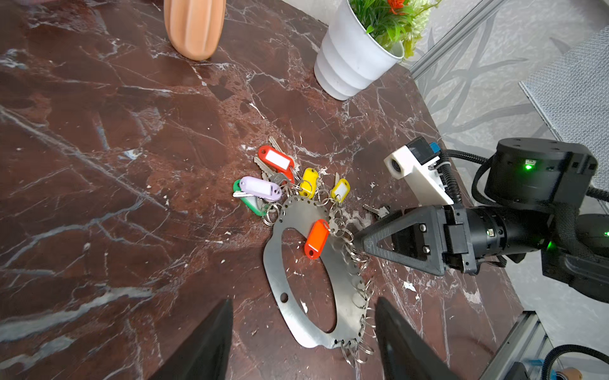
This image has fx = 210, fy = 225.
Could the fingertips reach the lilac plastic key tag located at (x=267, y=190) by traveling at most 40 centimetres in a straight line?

Yep

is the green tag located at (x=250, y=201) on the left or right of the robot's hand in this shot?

left

